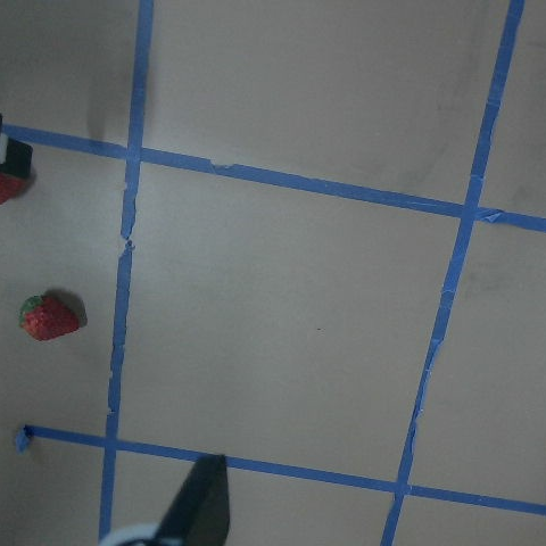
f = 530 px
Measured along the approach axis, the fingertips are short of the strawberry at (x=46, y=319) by 0.215 metres.
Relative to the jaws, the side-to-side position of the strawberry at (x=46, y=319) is 0.228 metres left.
